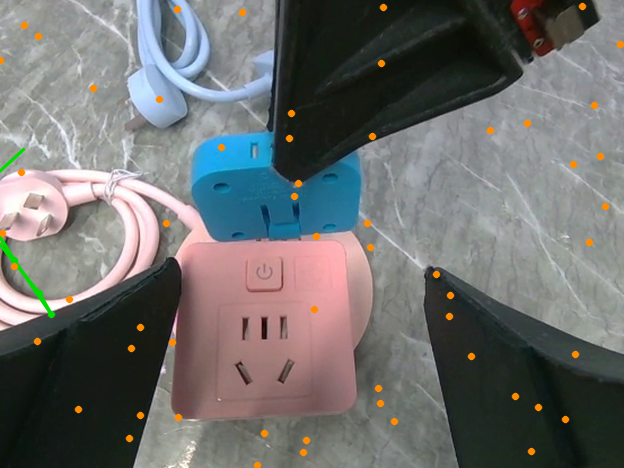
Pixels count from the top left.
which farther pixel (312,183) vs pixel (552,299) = Pixel (552,299)
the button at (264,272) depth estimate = 15.4 centimetres
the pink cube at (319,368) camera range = 14.5 centimetres
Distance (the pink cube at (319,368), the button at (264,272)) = 3.7 centimetres
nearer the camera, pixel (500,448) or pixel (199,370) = Pixel (500,448)
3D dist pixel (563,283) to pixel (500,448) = 20.2 centimetres
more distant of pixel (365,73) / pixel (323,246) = Pixel (323,246)
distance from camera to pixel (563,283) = 25.6 centimetres
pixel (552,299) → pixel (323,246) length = 16.6 centimetres
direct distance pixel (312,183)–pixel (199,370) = 7.5 centimetres
